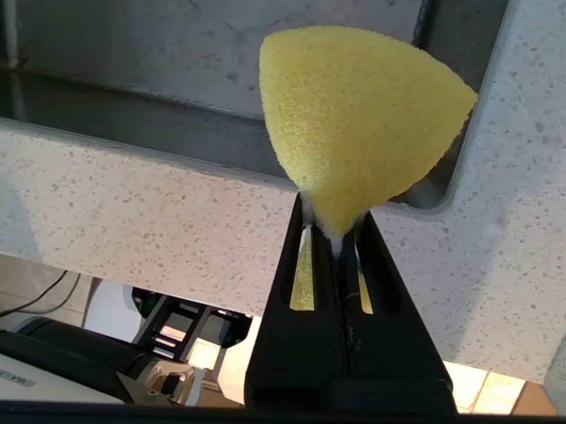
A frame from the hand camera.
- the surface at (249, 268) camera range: 27 cm
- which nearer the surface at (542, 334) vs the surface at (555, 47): the surface at (555, 47)
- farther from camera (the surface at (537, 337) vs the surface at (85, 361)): the surface at (85, 361)
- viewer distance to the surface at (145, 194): 27 cm
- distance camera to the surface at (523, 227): 23 cm
